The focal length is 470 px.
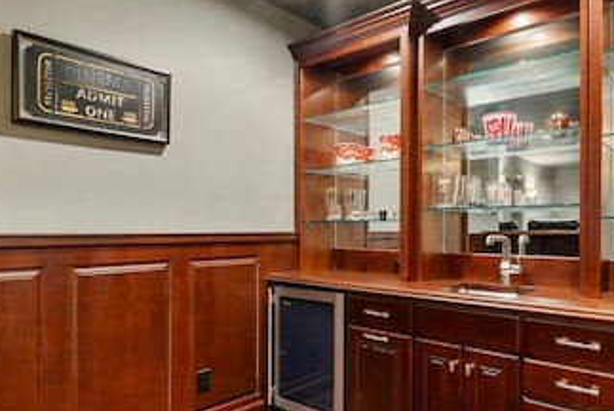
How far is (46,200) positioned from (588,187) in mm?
2526

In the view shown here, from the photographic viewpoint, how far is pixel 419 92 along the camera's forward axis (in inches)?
109

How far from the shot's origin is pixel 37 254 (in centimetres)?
226

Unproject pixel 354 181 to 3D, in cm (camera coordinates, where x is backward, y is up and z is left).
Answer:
(-344, 16, -37)

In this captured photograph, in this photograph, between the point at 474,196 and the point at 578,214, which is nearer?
the point at 578,214

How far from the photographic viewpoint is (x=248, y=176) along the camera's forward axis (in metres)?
3.13

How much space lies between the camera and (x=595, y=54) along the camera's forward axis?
203cm

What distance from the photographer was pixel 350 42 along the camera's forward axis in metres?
3.09

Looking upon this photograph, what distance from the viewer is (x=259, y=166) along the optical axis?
320cm

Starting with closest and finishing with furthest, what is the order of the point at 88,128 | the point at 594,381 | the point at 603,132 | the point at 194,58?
the point at 594,381, the point at 603,132, the point at 88,128, the point at 194,58

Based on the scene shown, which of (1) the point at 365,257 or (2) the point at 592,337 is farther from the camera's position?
(1) the point at 365,257

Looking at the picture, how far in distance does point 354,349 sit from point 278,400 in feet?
2.60

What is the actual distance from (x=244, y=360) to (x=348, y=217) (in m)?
1.23

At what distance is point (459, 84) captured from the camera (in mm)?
2864

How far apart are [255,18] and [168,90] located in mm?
902

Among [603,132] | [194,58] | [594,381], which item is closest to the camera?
[594,381]

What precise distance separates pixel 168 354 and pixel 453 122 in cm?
219

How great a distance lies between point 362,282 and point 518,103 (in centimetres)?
141

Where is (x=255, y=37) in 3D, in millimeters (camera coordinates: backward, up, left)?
(-3236, 1111, 319)

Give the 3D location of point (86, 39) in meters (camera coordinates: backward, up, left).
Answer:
(-2.48, 0.81, 1.07)

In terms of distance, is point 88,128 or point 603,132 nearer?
point 603,132

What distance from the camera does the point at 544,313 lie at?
1.80 metres

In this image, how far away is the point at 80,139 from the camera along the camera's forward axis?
247 centimetres
